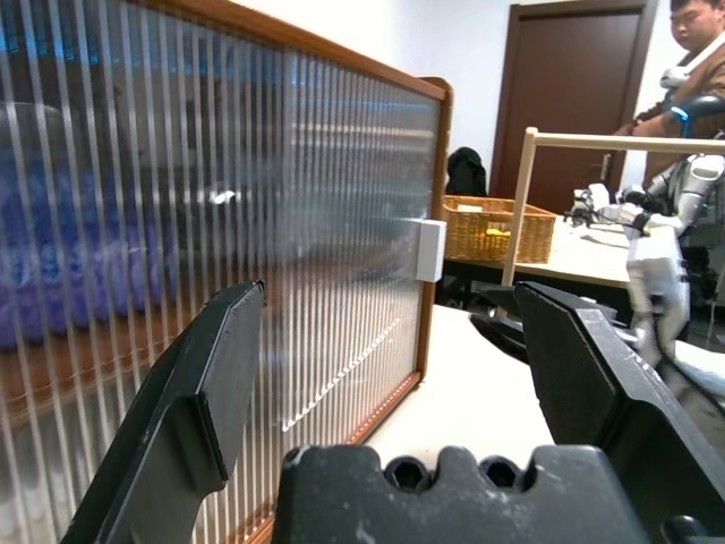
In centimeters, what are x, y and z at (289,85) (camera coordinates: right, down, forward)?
(-3.6, -9.1, 21.6)

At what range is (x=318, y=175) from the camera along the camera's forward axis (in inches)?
9.89

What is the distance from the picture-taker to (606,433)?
71mm

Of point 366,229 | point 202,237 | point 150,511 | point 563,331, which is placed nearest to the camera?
point 150,511

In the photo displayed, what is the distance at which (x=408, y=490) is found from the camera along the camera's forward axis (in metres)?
0.06

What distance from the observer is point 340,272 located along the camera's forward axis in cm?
29.7

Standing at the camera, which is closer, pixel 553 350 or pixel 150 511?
pixel 150 511

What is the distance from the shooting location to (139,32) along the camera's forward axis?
14.4 centimetres

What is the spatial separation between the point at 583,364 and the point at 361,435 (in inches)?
12.80

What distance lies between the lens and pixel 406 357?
1.501ft

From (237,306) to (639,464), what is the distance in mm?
74

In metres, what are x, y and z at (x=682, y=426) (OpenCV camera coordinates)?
(0.045, 0.022, 0.063)

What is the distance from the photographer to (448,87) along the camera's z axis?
395 millimetres

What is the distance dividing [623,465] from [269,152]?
0.19 metres

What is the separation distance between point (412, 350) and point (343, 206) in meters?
0.24

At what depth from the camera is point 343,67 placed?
0.833ft

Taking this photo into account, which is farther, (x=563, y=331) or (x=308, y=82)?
(x=308, y=82)
